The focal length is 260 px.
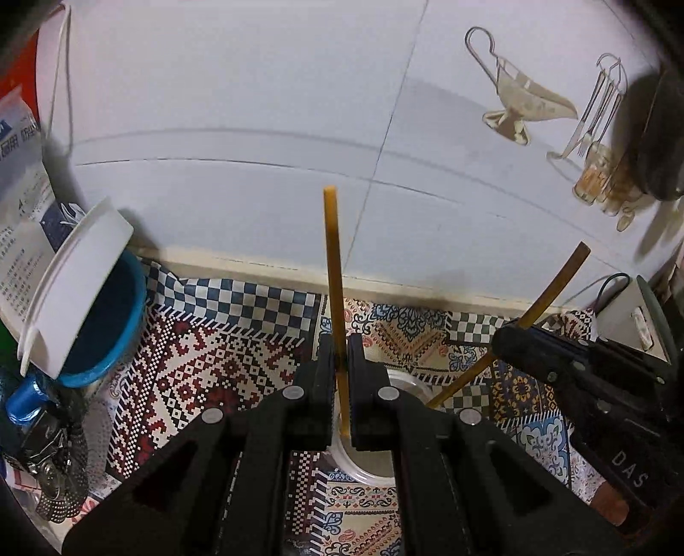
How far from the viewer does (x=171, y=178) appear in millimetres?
203

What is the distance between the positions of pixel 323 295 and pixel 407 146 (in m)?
0.19

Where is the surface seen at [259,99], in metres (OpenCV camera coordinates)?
(-0.062, -0.132, 0.157)

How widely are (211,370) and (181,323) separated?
0.236 feet

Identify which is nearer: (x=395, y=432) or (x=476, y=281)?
(x=395, y=432)

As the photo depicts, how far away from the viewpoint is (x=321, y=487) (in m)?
0.19

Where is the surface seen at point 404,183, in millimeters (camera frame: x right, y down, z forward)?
(53, -80, 214)

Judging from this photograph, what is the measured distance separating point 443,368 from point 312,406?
27.4 centimetres

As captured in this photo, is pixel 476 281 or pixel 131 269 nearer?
pixel 131 269

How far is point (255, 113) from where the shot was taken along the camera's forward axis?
0.17 m

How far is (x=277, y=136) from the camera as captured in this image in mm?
182

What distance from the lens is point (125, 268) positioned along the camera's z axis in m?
0.23

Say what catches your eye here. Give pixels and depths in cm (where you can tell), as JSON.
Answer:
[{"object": "patterned cloth", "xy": [205, 364], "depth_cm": 24.5}, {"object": "clear cup", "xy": [364, 468]}, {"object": "pale chopstick", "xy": [332, 265]}]

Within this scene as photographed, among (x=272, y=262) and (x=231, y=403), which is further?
(x=272, y=262)

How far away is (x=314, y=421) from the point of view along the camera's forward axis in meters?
0.07

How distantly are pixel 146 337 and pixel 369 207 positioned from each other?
289 millimetres

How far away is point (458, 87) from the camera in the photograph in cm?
14.4

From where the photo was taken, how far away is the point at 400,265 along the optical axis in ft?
0.97
